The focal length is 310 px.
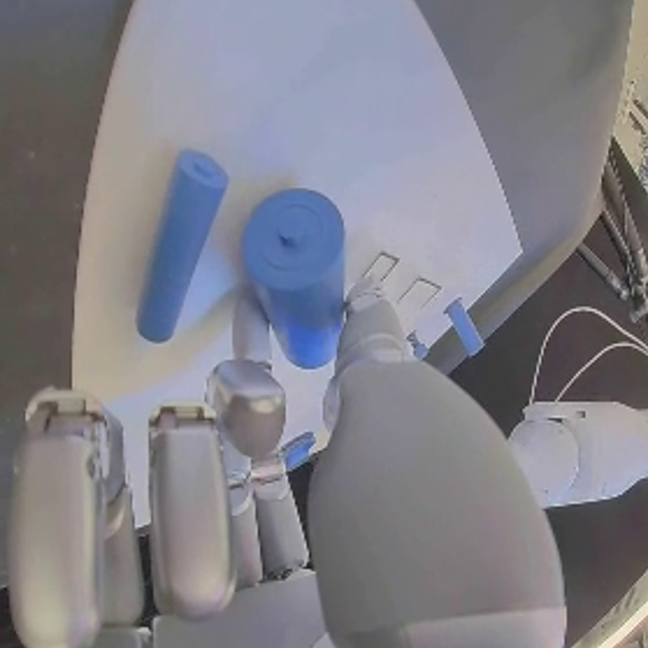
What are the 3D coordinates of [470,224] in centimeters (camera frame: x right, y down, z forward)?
(9.6, -5.5, 19.5)

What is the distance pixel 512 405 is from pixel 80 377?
0.83m

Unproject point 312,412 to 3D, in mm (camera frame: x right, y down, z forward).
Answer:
(-11, 69, 301)

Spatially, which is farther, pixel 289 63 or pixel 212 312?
pixel 212 312

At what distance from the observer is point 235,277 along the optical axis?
0.12 m

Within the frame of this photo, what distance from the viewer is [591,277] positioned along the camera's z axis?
58.8 cm

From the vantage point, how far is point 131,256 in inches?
3.45

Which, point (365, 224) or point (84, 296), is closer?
point (84, 296)

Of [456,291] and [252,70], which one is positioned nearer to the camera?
[252,70]

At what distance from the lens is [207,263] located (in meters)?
0.11

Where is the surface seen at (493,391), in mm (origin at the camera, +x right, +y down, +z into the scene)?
(427, 123, 716)

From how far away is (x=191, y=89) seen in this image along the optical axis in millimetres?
67

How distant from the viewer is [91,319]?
0.302 ft

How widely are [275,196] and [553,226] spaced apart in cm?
37.9

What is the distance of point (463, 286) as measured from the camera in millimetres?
275

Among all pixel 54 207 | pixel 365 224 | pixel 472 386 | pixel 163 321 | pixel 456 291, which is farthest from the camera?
pixel 472 386

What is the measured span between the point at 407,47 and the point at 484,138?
7.5 centimetres

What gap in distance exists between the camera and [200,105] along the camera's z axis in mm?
71

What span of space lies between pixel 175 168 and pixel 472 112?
0.12m

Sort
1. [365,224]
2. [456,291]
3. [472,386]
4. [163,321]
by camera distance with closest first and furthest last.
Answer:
[163,321], [365,224], [456,291], [472,386]

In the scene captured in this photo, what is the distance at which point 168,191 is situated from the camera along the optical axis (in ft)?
0.26

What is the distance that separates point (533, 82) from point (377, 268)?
0.12m
